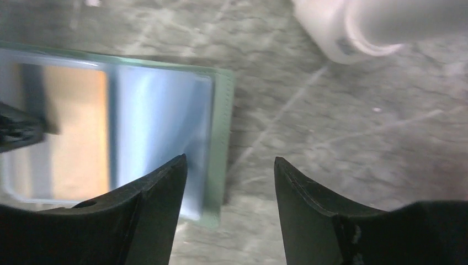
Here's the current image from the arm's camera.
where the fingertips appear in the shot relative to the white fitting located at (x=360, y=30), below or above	below
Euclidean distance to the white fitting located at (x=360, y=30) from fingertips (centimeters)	9.8
